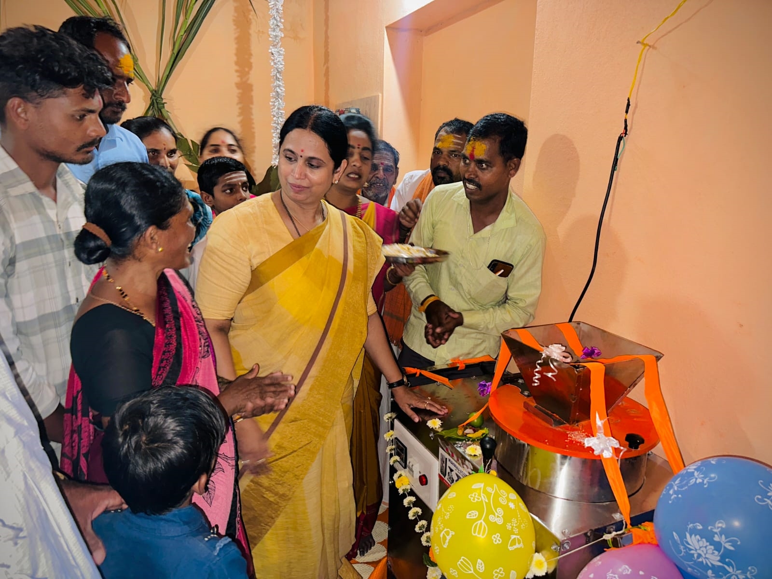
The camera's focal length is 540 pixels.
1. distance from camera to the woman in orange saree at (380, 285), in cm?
182.9 centimeters or so.
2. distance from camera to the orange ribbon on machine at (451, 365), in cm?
154.7 centimeters or so.
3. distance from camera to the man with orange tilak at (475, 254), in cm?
162.7 centimeters or so.
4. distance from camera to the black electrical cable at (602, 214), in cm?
143.0 centimeters or so.
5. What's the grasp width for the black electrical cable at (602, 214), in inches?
About 0.3 inches across.
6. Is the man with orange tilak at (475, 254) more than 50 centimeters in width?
No
